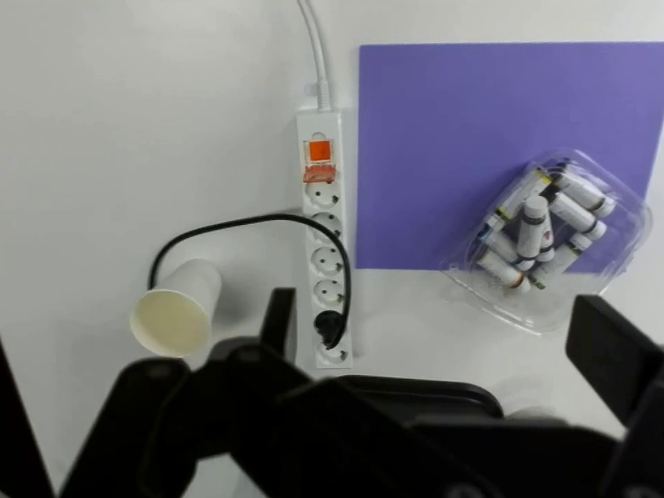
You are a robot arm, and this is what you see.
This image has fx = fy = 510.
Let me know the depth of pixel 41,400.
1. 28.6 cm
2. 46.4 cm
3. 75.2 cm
3
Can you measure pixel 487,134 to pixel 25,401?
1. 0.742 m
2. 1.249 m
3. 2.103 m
1
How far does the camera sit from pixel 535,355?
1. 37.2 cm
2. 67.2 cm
2
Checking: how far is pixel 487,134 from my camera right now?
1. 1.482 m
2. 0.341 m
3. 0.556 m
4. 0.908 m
3
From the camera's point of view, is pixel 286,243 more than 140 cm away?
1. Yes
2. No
2
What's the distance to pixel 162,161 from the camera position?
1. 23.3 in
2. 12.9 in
1
